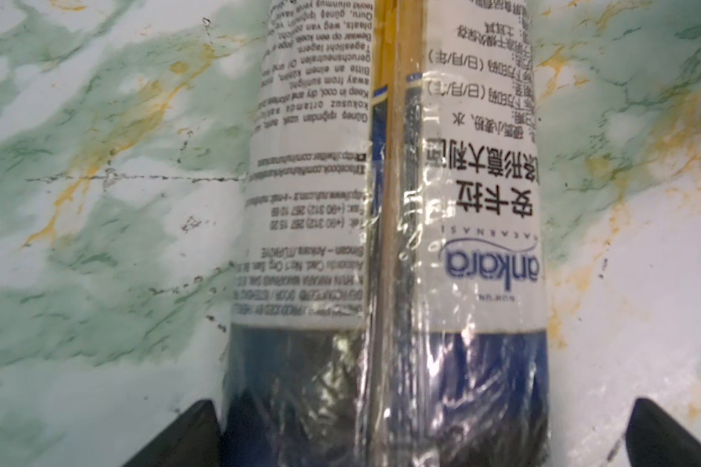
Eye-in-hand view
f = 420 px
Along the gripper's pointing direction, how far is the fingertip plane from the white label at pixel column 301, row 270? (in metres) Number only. 0.016
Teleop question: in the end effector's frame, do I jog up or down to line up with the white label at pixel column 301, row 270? up
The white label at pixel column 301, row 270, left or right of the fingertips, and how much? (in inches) left by 1.0
